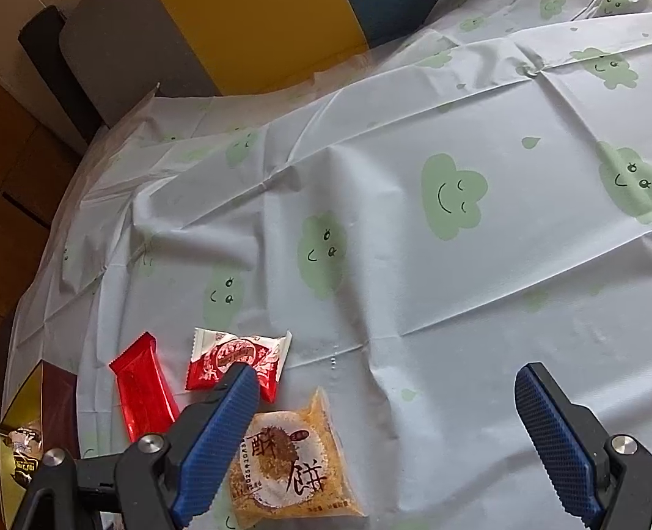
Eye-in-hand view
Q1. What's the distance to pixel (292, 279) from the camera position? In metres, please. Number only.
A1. 0.264

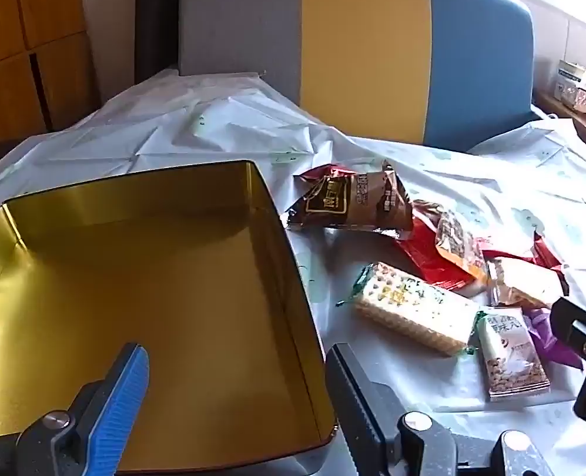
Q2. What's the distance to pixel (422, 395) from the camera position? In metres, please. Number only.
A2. 0.214

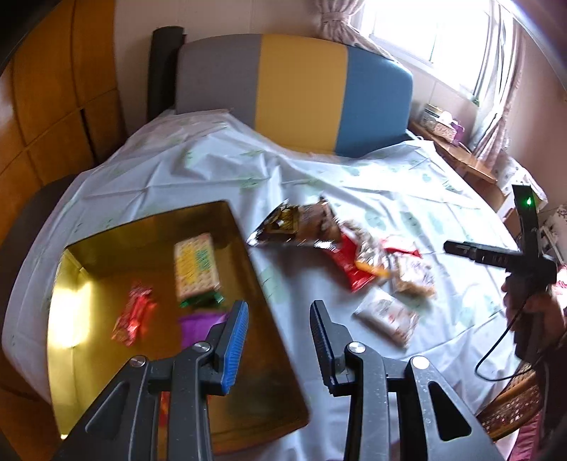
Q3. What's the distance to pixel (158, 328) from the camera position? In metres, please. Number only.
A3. 0.212

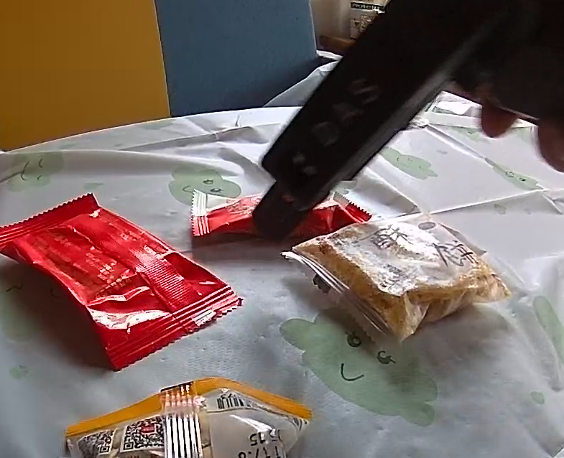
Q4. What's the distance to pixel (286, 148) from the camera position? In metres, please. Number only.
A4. 0.124

